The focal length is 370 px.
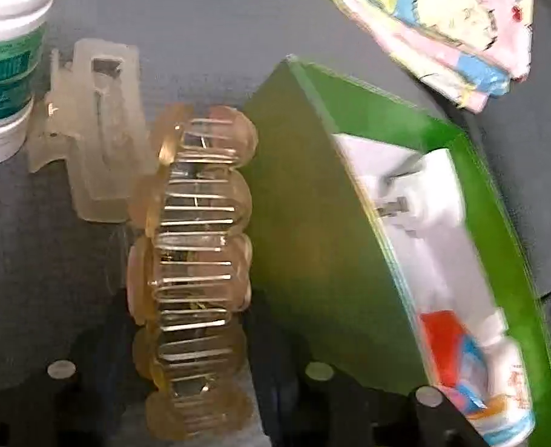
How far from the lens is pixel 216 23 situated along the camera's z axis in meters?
0.260

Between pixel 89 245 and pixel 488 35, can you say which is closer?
pixel 89 245

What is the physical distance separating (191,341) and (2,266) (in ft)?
0.237

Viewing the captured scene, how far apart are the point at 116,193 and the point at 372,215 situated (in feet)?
0.279

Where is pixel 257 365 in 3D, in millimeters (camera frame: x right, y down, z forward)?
(-3, 35, 87)

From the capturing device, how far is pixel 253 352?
9.1 centimetres

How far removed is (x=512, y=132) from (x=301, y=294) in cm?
62.6

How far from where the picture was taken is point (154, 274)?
0.098 meters

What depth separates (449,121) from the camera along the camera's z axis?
0.615m

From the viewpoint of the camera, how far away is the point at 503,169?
0.573 metres

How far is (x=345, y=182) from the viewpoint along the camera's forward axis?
10.8 cm

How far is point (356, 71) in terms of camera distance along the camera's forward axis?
1.308 feet

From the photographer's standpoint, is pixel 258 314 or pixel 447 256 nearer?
pixel 258 314

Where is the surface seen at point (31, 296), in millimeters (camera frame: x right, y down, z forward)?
(-82, 27, 106)

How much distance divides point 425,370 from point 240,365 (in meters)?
0.053

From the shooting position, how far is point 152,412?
98mm

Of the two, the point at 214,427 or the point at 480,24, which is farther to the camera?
the point at 480,24
